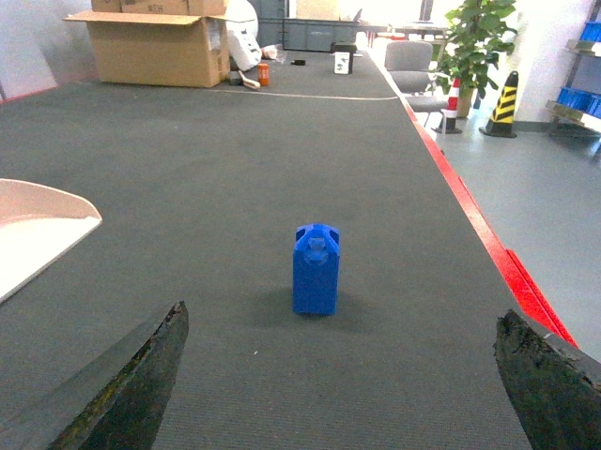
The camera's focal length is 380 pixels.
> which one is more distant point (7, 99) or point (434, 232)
The more distant is point (7, 99).
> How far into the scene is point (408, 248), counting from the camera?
The camera is 52.1 centimetres from point (408, 248).
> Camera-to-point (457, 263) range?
49.1 centimetres or so.
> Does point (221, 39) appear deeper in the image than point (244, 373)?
Yes
